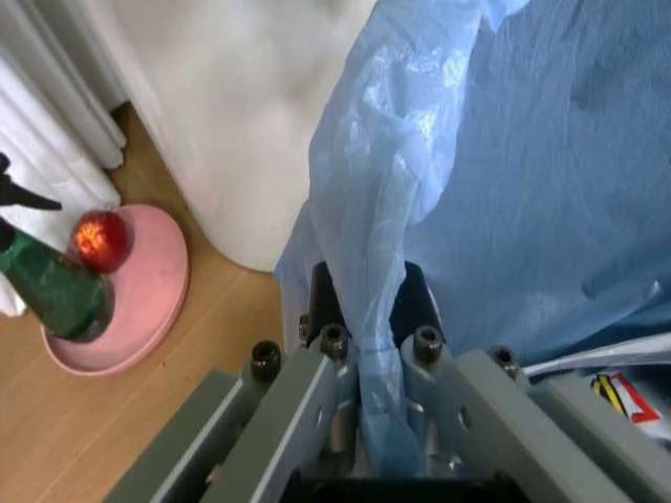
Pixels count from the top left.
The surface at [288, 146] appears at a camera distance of 0.346 metres.
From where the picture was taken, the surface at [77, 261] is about 0.445 metres away.
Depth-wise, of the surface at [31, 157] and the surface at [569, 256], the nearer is the surface at [569, 256].
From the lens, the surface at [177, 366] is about 0.470 metres away.
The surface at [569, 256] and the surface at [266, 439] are 0.209 metres apart.
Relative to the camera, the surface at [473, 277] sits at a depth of 0.226 metres.
